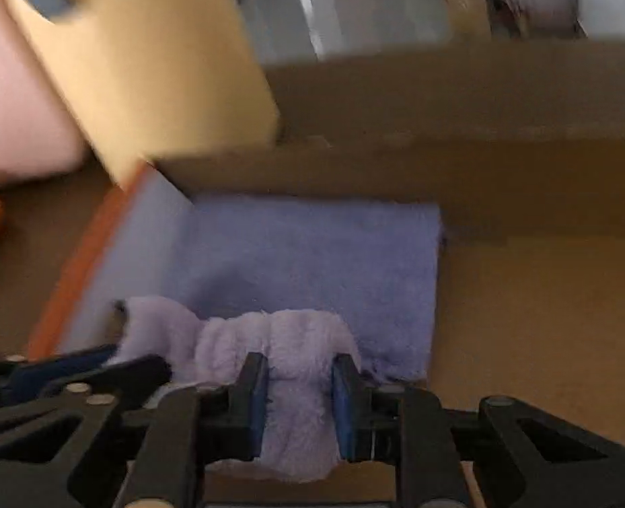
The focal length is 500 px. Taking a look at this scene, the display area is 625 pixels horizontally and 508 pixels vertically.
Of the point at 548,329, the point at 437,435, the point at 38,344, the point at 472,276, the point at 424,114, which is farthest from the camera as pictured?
the point at 424,114

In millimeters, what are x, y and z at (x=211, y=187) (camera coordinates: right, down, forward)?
(-56, -37, 275)

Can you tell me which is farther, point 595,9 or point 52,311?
point 595,9

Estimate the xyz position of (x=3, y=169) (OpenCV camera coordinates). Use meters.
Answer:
(-0.288, -0.078, 0.398)

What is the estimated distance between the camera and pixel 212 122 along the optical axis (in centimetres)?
30.5

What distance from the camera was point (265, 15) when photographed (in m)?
2.501

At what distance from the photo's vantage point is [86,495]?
0.064 meters

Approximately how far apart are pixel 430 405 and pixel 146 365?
0.111m

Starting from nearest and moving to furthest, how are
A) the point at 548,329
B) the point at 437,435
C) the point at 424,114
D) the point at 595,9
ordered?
the point at 437,435
the point at 548,329
the point at 424,114
the point at 595,9

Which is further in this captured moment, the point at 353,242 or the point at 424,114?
the point at 424,114

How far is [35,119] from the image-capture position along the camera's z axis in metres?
0.353

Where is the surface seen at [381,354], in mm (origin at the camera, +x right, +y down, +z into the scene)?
(30, 43, 210)

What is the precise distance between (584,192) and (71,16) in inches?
11.11

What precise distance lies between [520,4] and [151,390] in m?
1.934

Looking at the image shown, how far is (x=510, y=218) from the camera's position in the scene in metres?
0.245

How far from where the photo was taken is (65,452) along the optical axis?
6.6cm

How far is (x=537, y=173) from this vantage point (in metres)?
0.223

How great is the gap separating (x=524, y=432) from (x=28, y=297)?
1.154ft

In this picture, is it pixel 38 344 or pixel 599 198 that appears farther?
pixel 599 198

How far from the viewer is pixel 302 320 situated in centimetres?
15.2

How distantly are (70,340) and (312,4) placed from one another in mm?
2649

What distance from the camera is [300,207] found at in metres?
0.253
